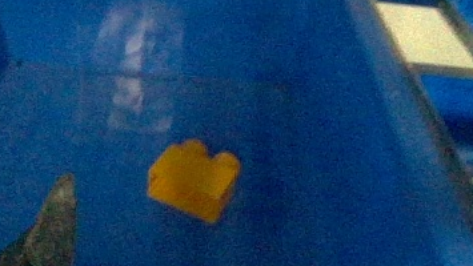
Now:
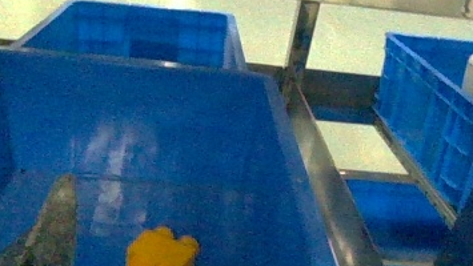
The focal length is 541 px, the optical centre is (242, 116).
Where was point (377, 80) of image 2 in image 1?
out of view
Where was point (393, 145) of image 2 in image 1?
[463, 33]
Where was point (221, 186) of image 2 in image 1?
[265, 85]
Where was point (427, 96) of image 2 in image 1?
out of view
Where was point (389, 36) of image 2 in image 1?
out of view
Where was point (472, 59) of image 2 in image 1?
out of view
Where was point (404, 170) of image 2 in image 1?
out of view
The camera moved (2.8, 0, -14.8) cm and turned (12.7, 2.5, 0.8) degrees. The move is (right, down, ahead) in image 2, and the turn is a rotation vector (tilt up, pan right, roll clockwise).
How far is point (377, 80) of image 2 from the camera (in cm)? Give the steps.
Same point in image 1: out of view, so can't triangulate
Depth by eye ~ 115.4 cm
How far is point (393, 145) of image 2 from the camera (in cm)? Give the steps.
Same point in image 1: (463, 33)
Lens distortion: small
With the camera's turn undone = (463, 33) rotated by (-12.7, -2.5, -0.8) degrees = (434, 151)
Disparity in x = 434 - 393 = 41 px
Pixels from centre = 434 - 242 = 192 px
Depth = (focal length * move right - pixels from centre * move ahead) / disparity = (541 * 2.8 - 192 * (-14.8)) / 41 = (1514.8 - (-2841.6)) / 41 = 4356.4 / 41 = 106.3 cm
